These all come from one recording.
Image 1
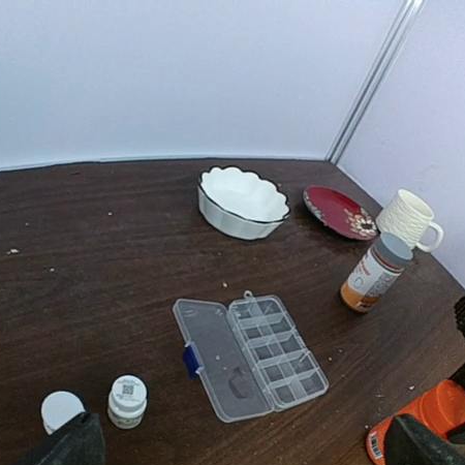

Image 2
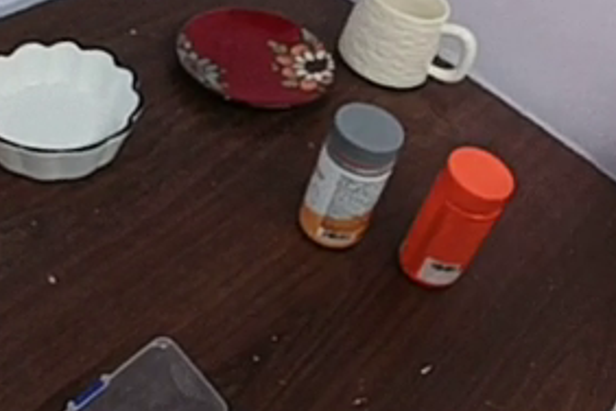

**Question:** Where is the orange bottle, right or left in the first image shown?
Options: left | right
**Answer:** right

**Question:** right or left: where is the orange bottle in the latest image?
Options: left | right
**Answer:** right

